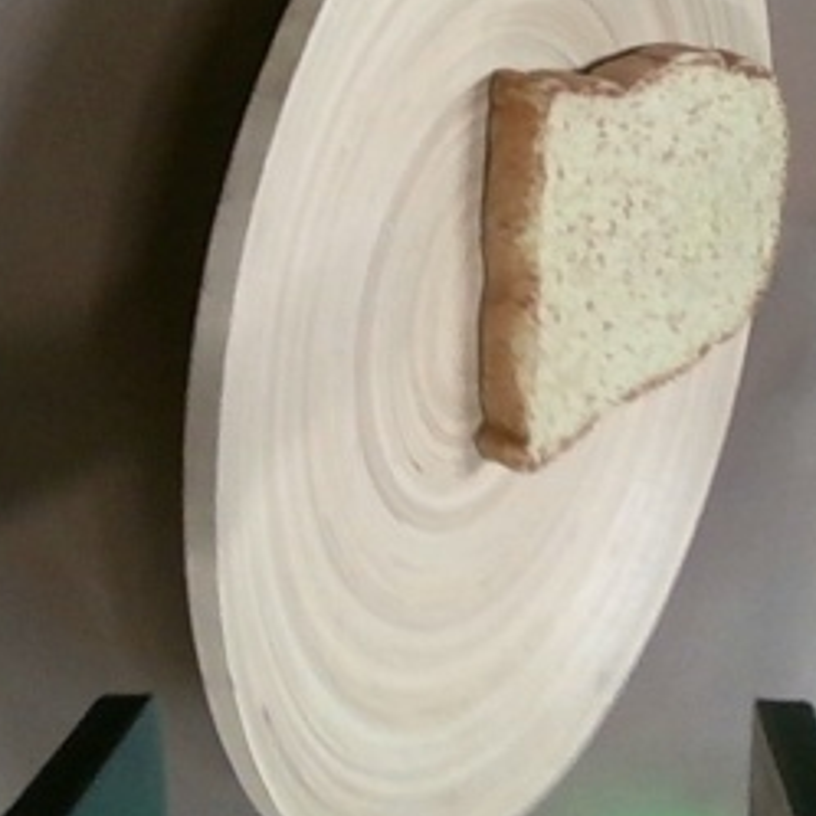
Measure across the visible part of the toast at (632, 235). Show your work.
Physical size ≈ 11.2 cm
Opposite edges: (628, 400), (637, 47)
Size in pixels = √((637 − 628)² + (400 − 47)²) = 353 px
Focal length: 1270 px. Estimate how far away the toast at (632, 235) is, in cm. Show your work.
Depth = focal length × physical size ÷ size in pixels = 1270 × 11.2 ÷ 353 = 40.3 cm
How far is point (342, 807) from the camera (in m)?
0.30
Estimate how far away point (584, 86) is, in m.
0.35
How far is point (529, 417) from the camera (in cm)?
36.7
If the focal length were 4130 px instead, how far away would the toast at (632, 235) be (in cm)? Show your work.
Depth = focal length × physical size ÷ size in pixels = 4130 × 11.2 ÷ 353 = 131.0 cm
